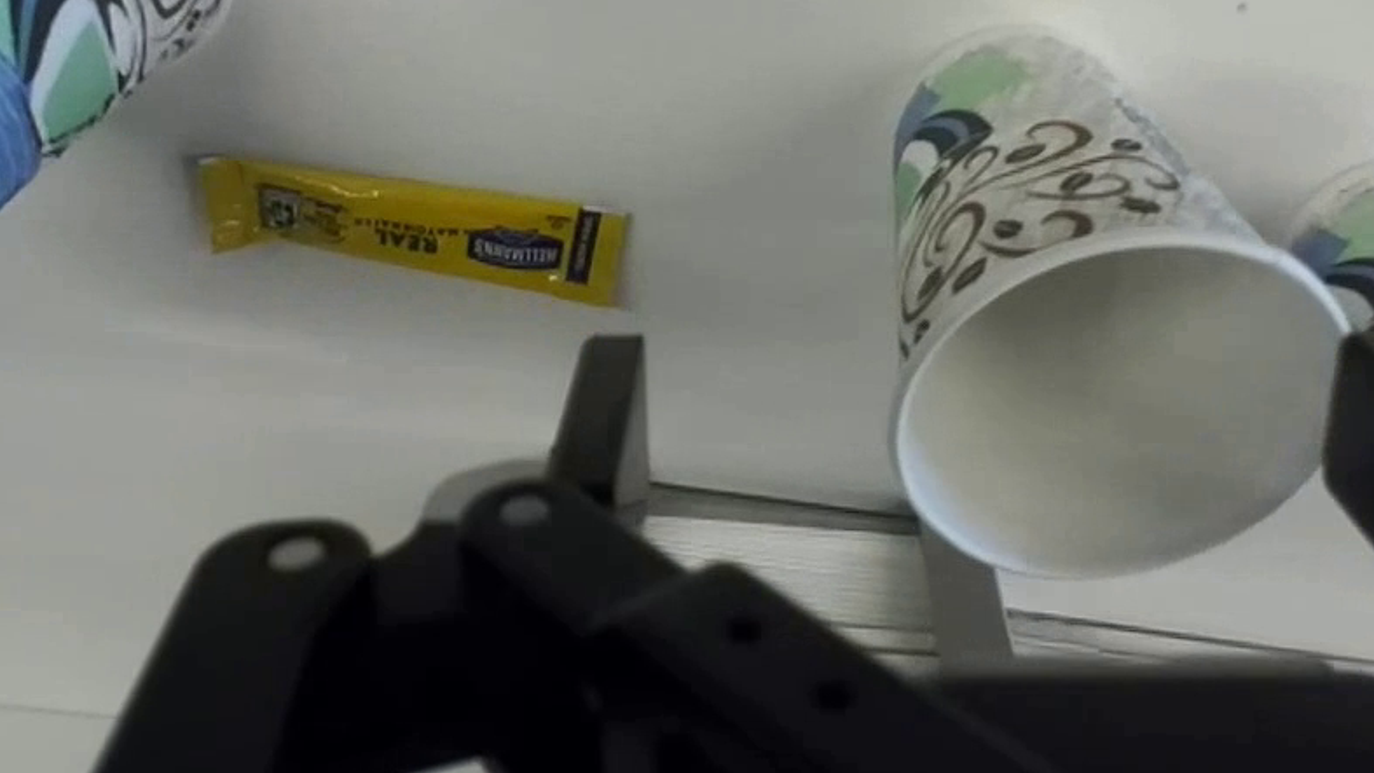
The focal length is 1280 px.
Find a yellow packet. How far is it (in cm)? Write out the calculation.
Location: (418, 231)
Endpoints: (200, 198), (623, 259)
Size in pixels = √((623 - 200)² + (259 - 198)²) = 427 px
Actual size ≈ 11.3 cm
Depth = focal length · actual size / size in pixels = 1280 · 11.3 / 427 = 33.9 cm
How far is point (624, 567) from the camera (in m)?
0.10
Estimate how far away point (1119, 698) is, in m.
0.09
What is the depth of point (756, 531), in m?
0.41
